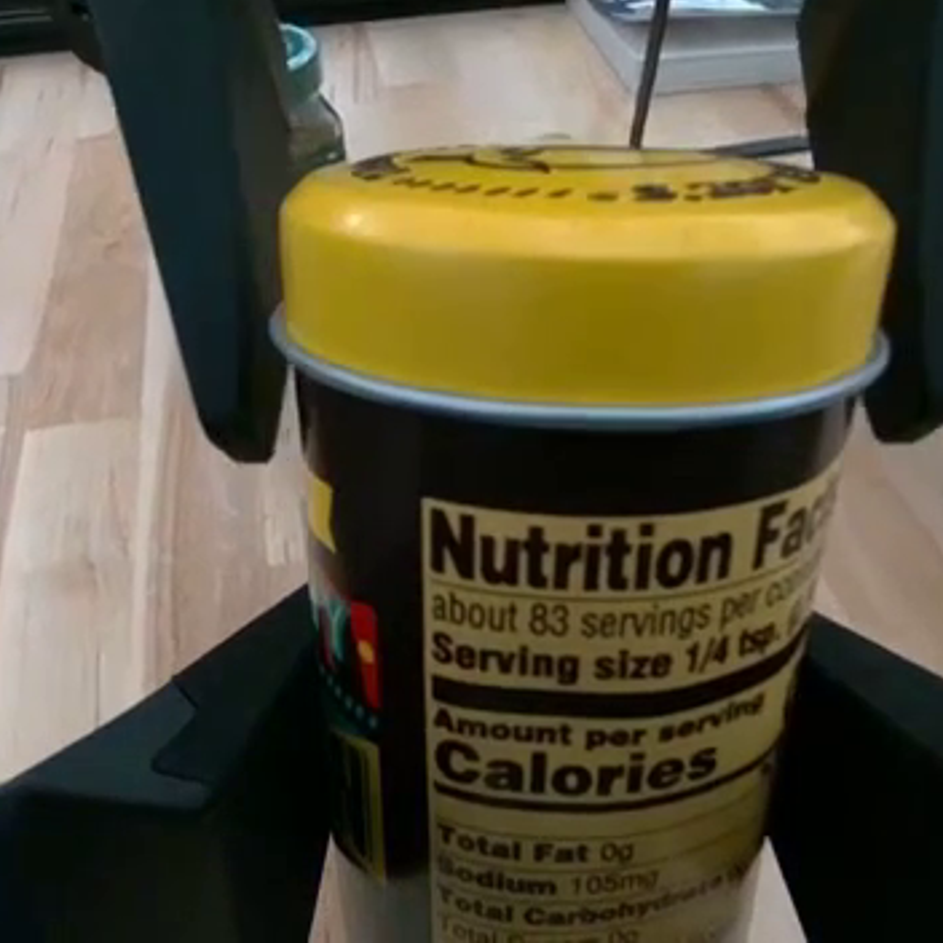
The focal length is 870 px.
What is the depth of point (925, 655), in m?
0.27
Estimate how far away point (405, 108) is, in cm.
50.0
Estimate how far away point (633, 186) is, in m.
0.06
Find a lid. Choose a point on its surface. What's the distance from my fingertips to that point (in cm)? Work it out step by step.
Where the fingertips would meet: pixel (546, 615), depth ≈ 10.9 cm
Lid: pixel (526, 274), depth ≈ 5.2 cm
Ahead = object depth − fingertip depth = 5.2 − 10.9 = -5.7 cm
Right of the fingertips ≈ -0.7 cm
Down from the fingertips ≈ -3.0 cm
Distance = √(ahead² + right² + down²) = √((-5.7)² + (-0.7)² + (-3.0)²) = 6.5 cm
